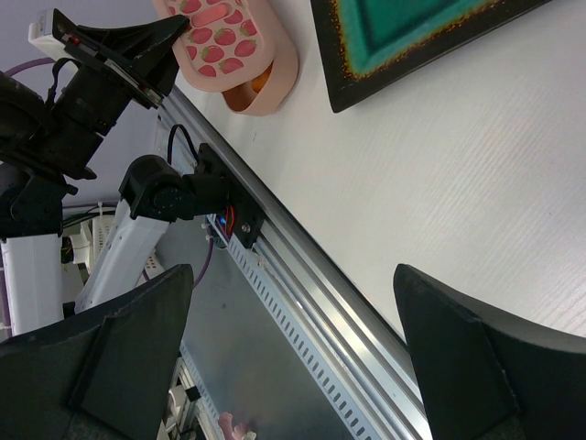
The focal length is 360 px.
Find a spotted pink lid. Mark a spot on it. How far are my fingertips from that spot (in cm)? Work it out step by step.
Where the fingertips would meet: pixel (292, 270), depth: about 14.9 cm
Spotted pink lid: pixel (224, 49), depth: about 37.8 cm
Forward = object depth - fingertip depth = 37.8 - 14.9 = 22.9 cm
Right of the fingertips: about -7.4 cm
Down from the fingertips: about -20.4 cm
Distance = sqrt(forward^2 + right^2 + down^2) = sqrt(22.9^2 + (-7.4)^2 + (-20.4)^2) = 31.5 cm
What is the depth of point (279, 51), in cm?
39.7
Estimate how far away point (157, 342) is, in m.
0.110
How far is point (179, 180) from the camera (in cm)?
47.1
